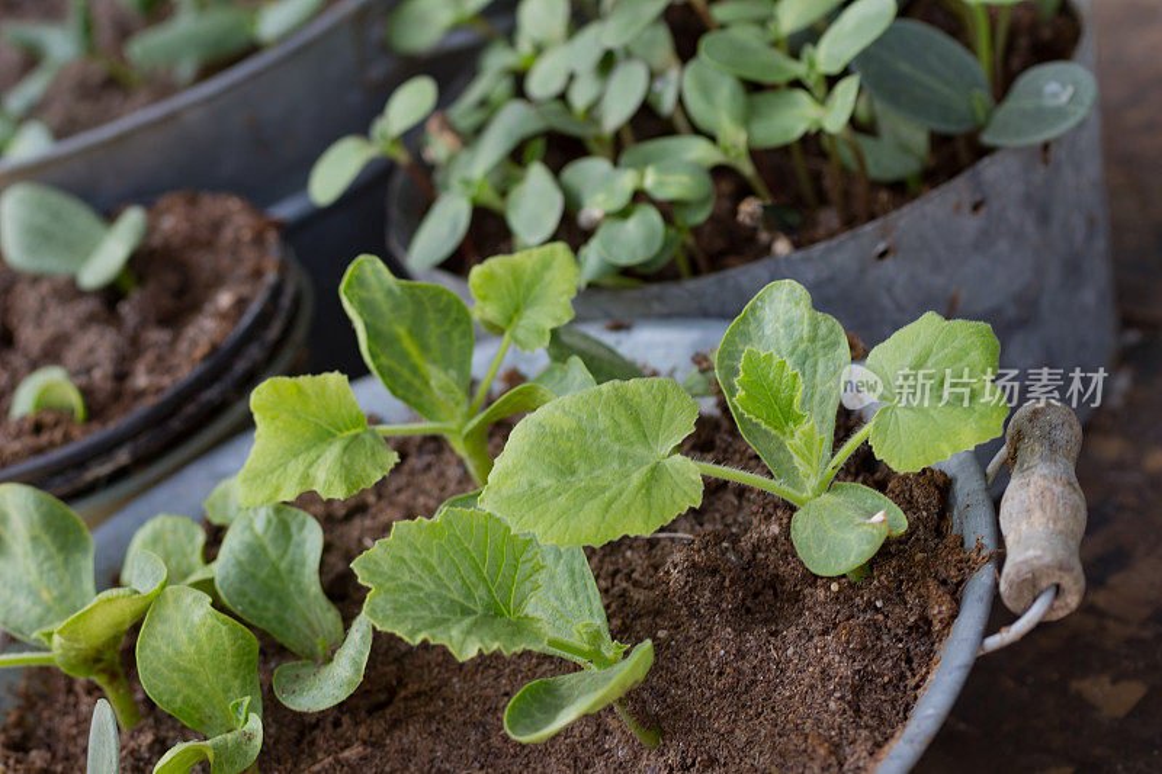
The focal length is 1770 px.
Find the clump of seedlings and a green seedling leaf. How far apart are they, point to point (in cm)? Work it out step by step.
Clump of seedlings: at (776, 411), depth ≈ 56.0 cm
Green seedling leaf: at (597, 468), depth ≈ 54.2 cm
Gap in the image plane ≈ 5.9 cm
Depth gap = 56.0 − 54.2 = 1.8 cm
Distance = √(gap in the image plane² + depth gap²) = √(5.9² + 1.8²) = 6.2 cm
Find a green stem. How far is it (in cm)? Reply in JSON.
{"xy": [751, 481], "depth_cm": 56.0}
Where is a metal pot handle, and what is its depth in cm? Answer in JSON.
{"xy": [1039, 517], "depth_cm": 51.9}
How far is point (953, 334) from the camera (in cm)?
53.7
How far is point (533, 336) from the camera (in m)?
0.622
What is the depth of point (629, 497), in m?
0.535
